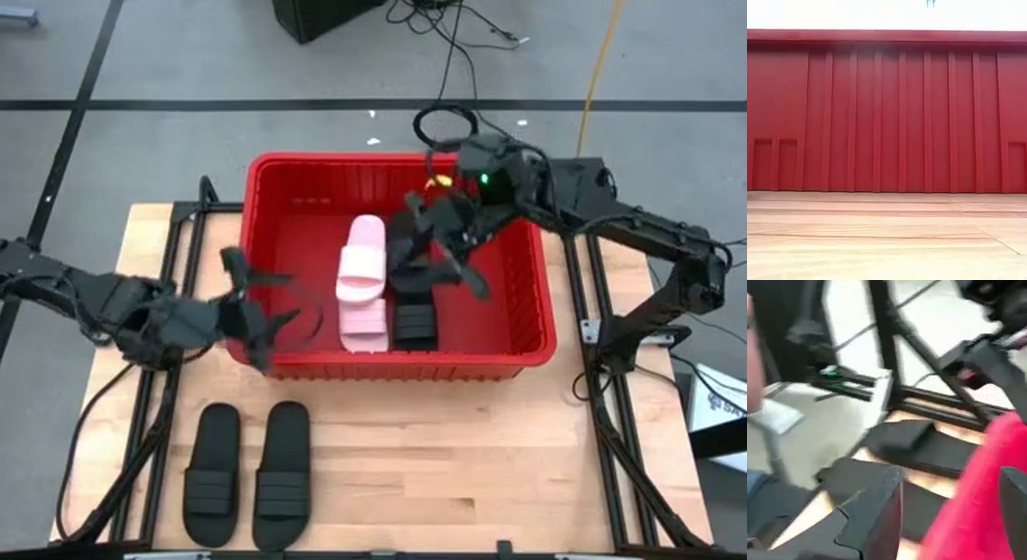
estimated depth of the spot at pixel (796, 466) (centimetres) = 188.4
distance from camera to the spot at pixel (899, 391) (centimetres) = 76.1
viewer distance to the spot at pixel (840, 501) (centimetres) = 56.9
the spot at pixel (755, 450) z distance from camera (centimetres) = 202.1
range to the spot at pixel (888, 377) (centimetres) = 73.3
line length the spot at pixel (975, 491) to the spot at pixel (755, 450) (centimetres) = 187.4
measured depth of the spot at pixel (816, 364) (centimetres) = 87.6
estimated 3D distance, the spot at pixel (796, 466) to the spot at pixel (888, 377) (centimetres) = 129.5
